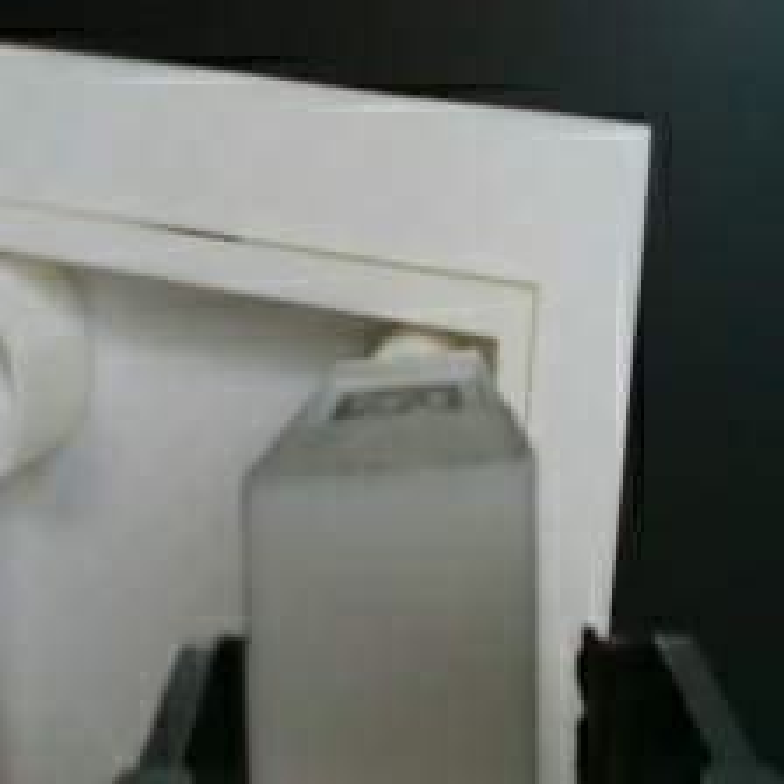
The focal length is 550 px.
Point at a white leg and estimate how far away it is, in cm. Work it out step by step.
Pixel: (397, 561)
Opposite edges: (246, 567), (533, 567)
Span in pixels = 533 − 246 = 287 px
True span ≈ 3.7 cm
Distance = focal length × true span ÷ span in pixels = 550 × 3.7 ÷ 287 = 7.1 cm
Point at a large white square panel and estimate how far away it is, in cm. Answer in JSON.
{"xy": [211, 456], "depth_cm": 16.3}
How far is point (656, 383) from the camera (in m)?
0.15
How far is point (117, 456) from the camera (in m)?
0.17
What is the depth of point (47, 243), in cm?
13.8
